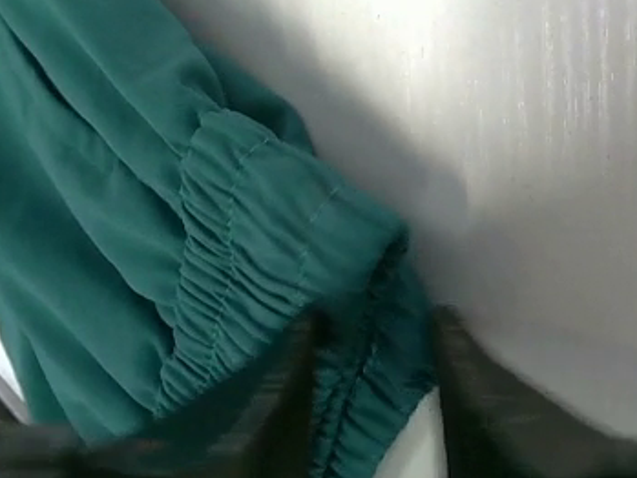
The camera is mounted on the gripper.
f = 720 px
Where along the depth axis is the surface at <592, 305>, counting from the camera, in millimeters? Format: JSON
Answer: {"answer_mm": 124}
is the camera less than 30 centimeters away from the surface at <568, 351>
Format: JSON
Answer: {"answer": true}
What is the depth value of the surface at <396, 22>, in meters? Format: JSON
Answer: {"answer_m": 0.135}
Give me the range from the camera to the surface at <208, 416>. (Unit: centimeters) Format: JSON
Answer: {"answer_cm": 8.5}
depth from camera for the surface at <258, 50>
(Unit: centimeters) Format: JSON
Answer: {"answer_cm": 16.9}
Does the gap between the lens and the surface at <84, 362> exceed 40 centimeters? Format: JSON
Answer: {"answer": false}
